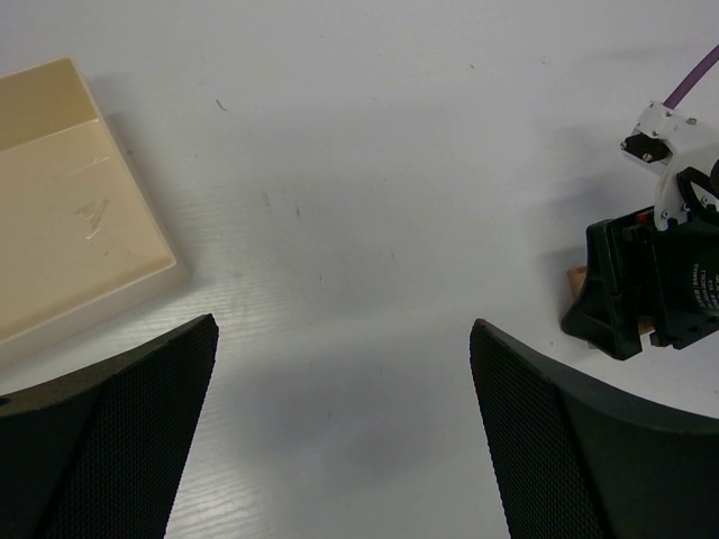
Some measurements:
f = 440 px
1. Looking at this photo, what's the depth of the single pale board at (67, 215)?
It's roughly 0.318 metres from the lens.
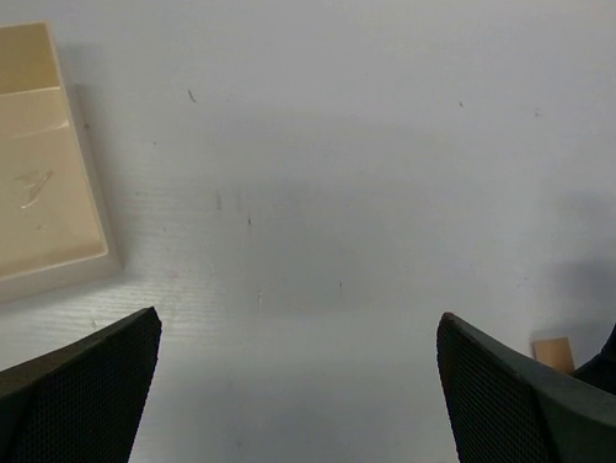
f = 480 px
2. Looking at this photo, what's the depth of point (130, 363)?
It's roughly 0.125 metres from the lens.
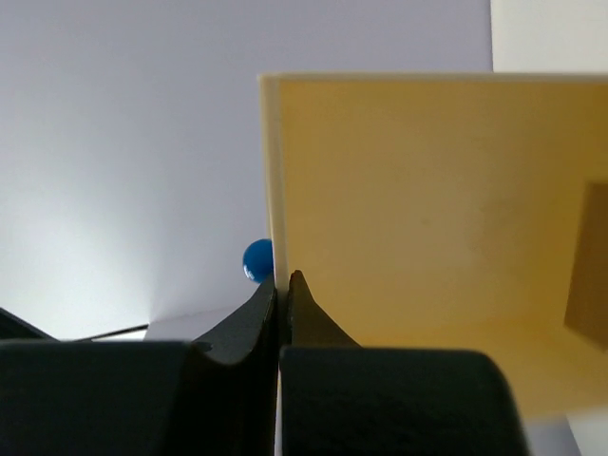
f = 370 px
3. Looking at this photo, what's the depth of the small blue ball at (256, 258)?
It's roughly 0.154 metres from the lens.
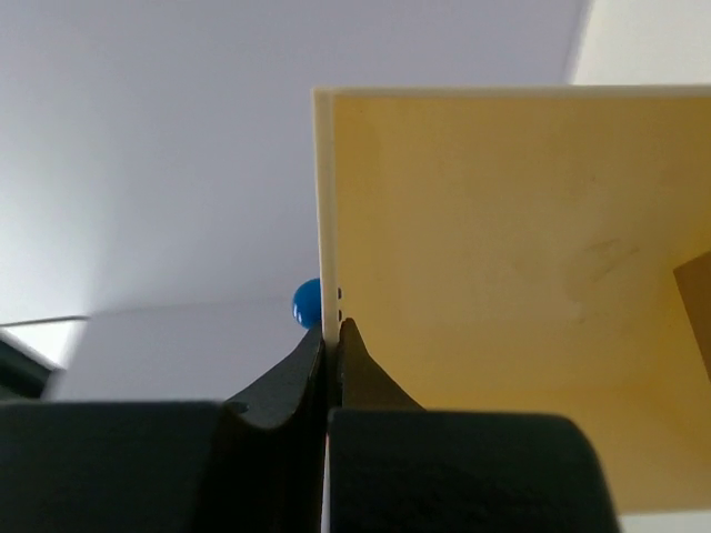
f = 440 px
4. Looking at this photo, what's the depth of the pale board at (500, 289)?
It's roughly 0.209 metres from the lens.
